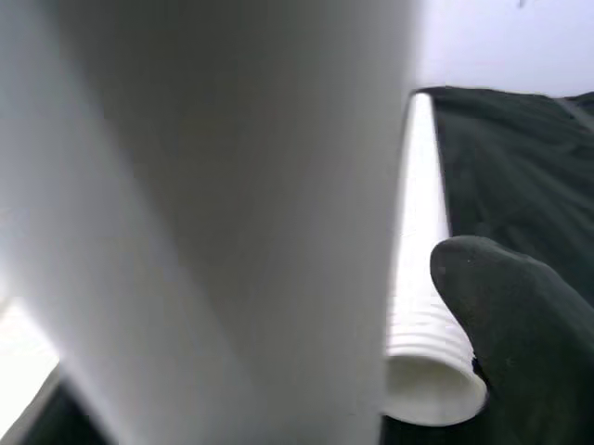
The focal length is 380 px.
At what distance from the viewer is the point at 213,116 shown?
9.2 centimetres

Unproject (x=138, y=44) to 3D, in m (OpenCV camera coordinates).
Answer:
(-0.035, -0.039, 0.084)

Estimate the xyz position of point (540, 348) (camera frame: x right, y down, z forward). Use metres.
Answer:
(0.043, 0.023, 0.065)

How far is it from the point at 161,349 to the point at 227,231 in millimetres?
29

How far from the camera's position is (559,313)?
79 millimetres

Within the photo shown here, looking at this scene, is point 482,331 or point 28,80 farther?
point 28,80

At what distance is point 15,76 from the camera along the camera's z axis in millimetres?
110

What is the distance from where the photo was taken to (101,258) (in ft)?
0.364

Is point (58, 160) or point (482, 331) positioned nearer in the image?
point (482, 331)

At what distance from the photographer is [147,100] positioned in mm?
87

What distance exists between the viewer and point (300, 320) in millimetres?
93

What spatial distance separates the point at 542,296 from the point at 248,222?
0.216 feet

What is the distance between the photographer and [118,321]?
0.082 metres

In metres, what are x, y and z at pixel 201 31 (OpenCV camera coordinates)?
(-0.024, -0.048, 0.098)

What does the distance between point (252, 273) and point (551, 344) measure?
0.061 m

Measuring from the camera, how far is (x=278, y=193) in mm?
98

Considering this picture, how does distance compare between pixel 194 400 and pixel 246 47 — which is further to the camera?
pixel 246 47

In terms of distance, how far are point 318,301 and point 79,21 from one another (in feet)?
0.350

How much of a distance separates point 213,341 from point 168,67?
2.45 inches

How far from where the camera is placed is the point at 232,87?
95mm
